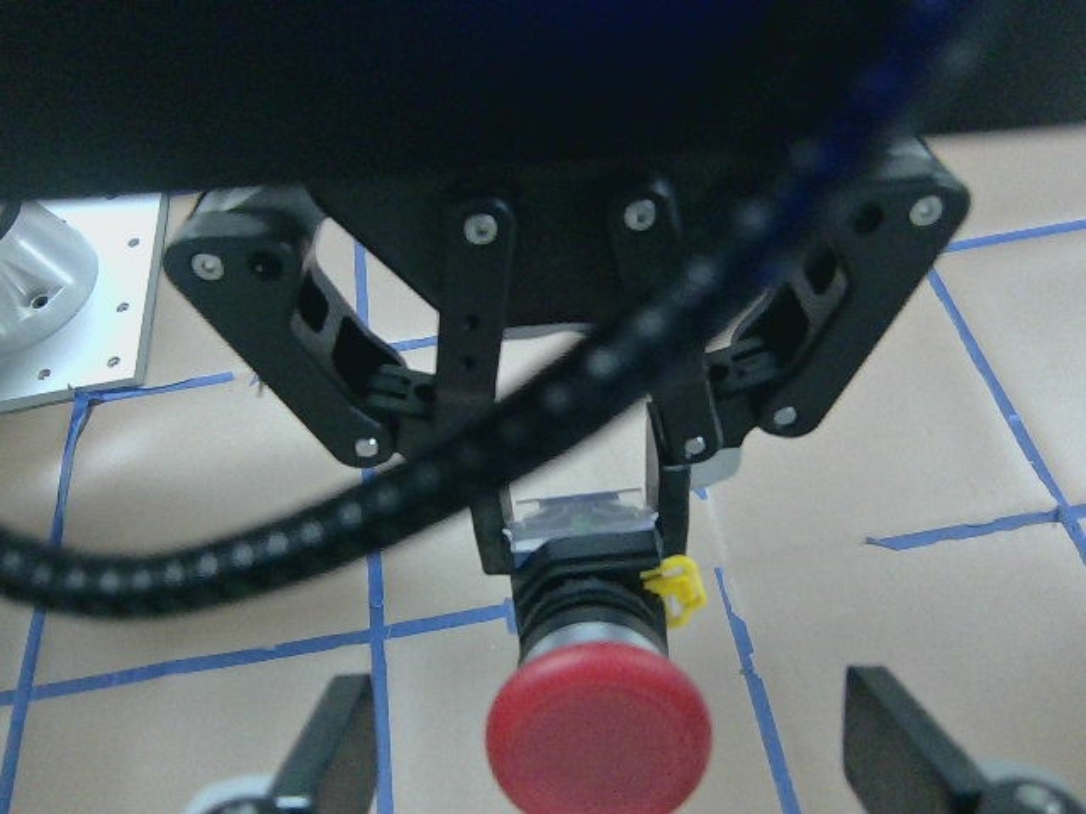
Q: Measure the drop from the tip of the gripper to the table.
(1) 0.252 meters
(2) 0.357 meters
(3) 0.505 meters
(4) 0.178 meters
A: 2
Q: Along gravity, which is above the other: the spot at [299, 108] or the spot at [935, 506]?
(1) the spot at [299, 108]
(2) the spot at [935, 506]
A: 1
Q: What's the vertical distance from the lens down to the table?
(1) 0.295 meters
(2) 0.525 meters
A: 2
